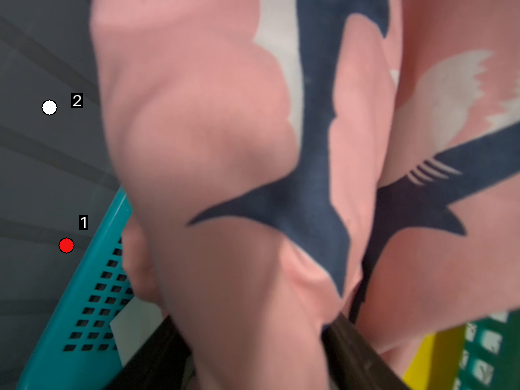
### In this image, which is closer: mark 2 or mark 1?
mark 2

